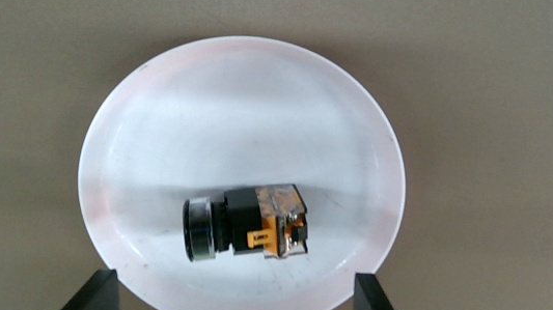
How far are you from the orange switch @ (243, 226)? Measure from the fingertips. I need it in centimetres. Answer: Roughly 5.1cm
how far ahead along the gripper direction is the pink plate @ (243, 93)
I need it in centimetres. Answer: Roughly 7.2cm
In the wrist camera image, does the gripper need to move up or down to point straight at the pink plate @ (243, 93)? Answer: Up
